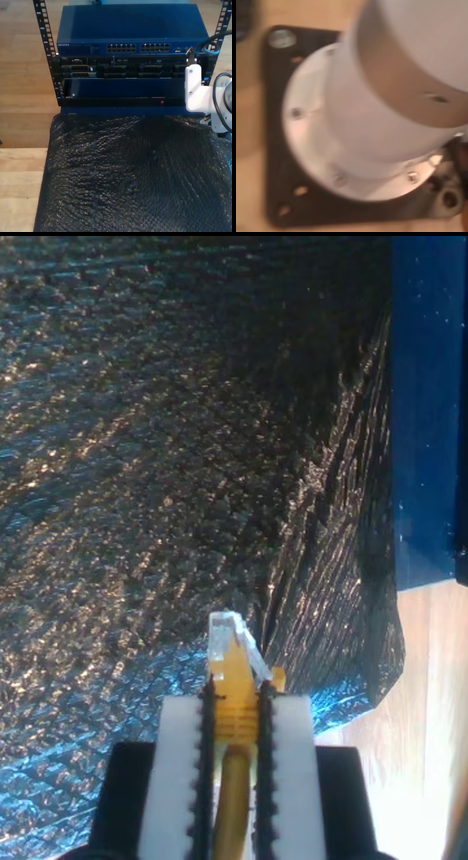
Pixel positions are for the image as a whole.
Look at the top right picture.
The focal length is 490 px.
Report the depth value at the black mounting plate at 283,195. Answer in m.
Approximately 0.329m
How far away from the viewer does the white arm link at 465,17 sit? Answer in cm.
Approximately 15.8cm
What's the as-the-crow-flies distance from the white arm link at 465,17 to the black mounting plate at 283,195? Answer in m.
Approximately 0.207m
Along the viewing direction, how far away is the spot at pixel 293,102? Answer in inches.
Approximately 13.6in
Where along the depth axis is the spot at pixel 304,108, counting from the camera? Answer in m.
Approximately 0.344m
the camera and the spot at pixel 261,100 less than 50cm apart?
Yes
